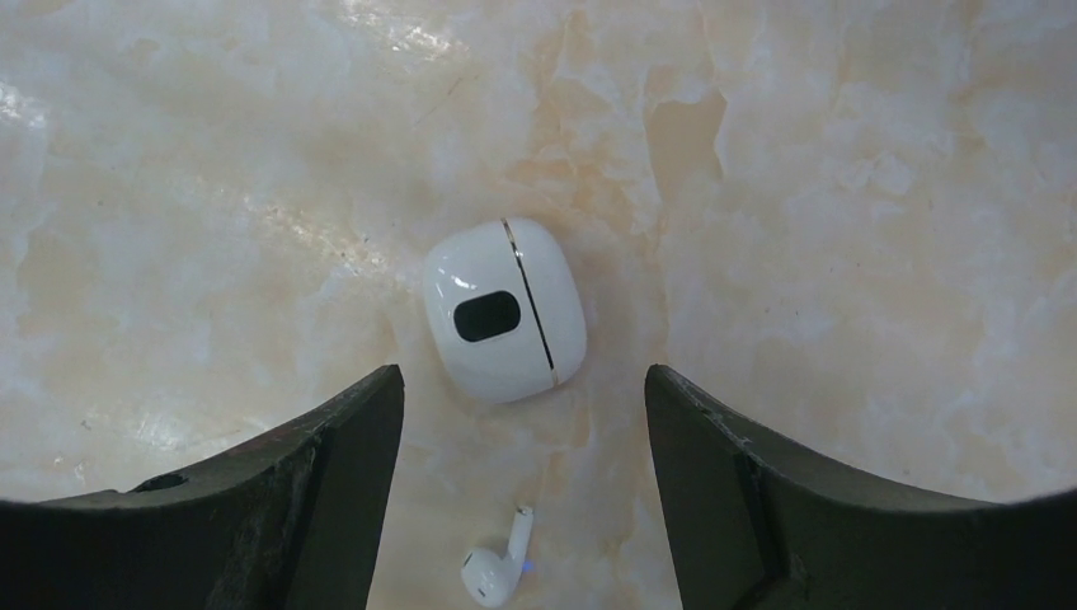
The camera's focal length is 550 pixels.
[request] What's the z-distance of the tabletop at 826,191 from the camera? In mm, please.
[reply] 196 mm
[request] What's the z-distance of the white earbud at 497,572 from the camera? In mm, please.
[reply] 170 mm
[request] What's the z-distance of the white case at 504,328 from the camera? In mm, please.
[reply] 156 mm
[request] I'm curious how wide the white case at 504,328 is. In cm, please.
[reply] 4.3 cm
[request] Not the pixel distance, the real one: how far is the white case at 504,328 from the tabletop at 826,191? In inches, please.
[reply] 5.1 in
